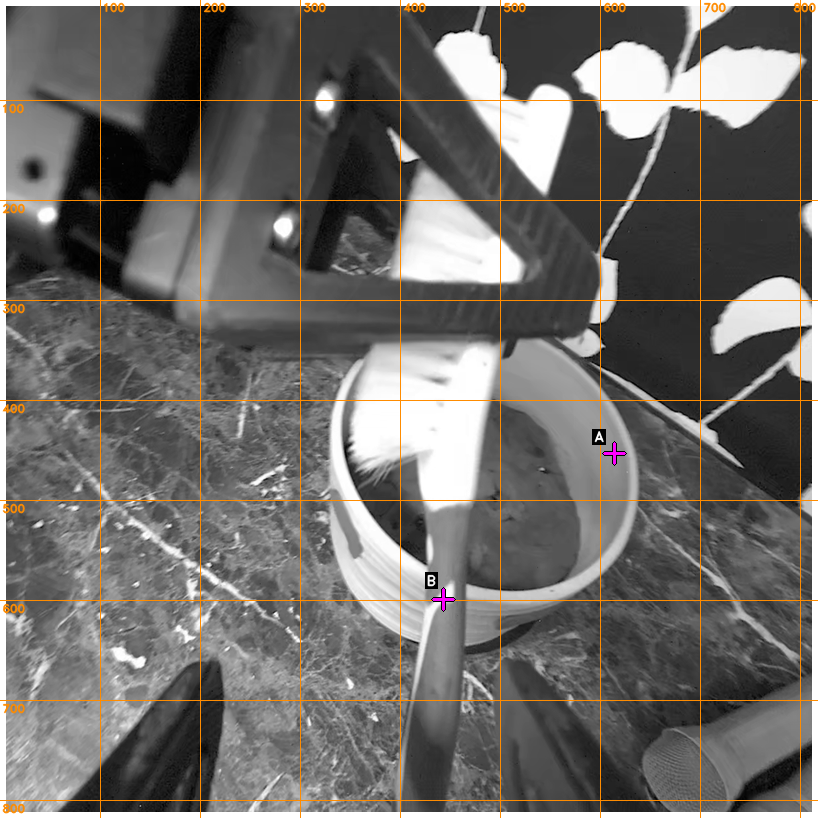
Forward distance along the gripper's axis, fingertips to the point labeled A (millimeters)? 206 millimetres
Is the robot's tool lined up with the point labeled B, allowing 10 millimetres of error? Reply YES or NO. NO
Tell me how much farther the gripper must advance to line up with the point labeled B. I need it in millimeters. 14 millimetres
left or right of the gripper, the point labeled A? right
